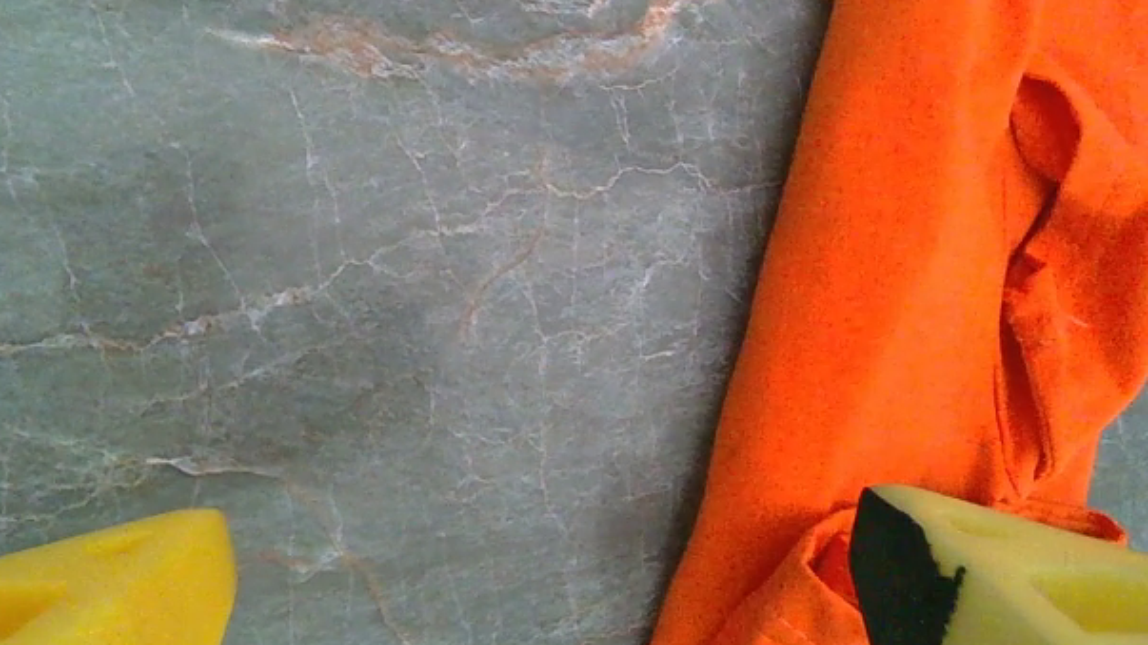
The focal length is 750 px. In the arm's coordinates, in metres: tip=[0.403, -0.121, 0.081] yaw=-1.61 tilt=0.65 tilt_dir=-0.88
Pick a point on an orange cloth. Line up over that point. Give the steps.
Orange cloth: at (947, 337)
Spot straight below the gripper: (380, 410)
Offset right in the image ≈ 0.145 m
Offset up in the image ≈ 0.006 m
Image right, in the arm's axes = (cos(yaw), sin(yaw)) = (cos(-1.61), sin(-1.61)) = (-0.039, -0.999)
Image up, in the arm's axes = (-sin(yaw), cos(yaw)) = (0.999, -0.039)
Move = offset right × image right + offset up × image up = 0.145 × (-0.039, -0.999) + 0.006 × (0.999, -0.039) = (0.000, -0.145) m
Target = tip + move = (0.403, -0.121) + (0.000, -0.145) = (0.403, -0.266) m
Distance to move = √(0.000² + (-0.145)²) = 0.145 m
Already lined up (within 0.02 m)? 0.145 ≥ 0.02, so no
